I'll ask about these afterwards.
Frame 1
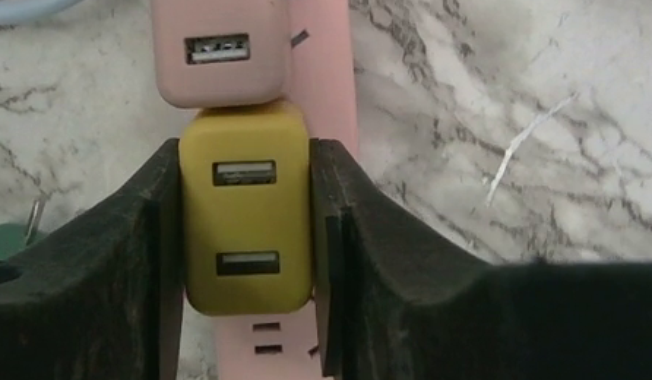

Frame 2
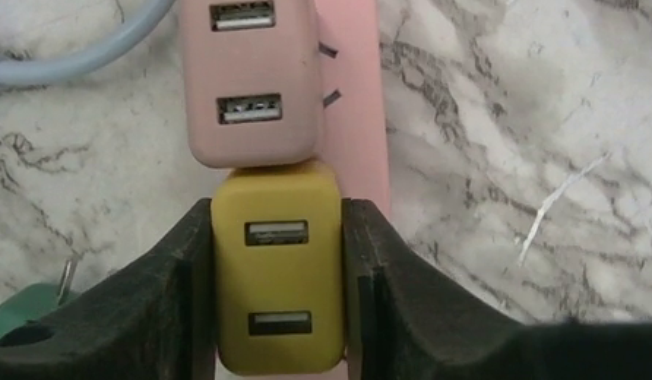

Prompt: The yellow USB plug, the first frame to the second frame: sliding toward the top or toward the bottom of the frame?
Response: toward the bottom

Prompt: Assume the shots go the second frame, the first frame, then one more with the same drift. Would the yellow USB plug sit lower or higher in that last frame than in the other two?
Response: higher

